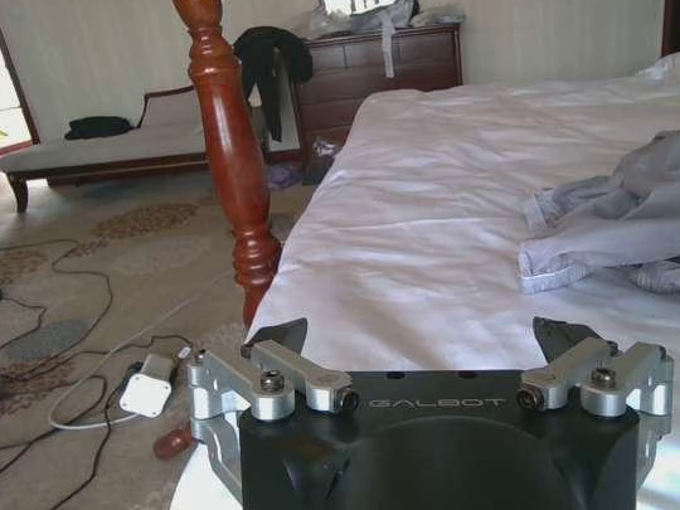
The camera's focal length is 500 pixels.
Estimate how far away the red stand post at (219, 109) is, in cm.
84.4
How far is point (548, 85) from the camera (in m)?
1.762
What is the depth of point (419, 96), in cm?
179.5
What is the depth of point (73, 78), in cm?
380.7
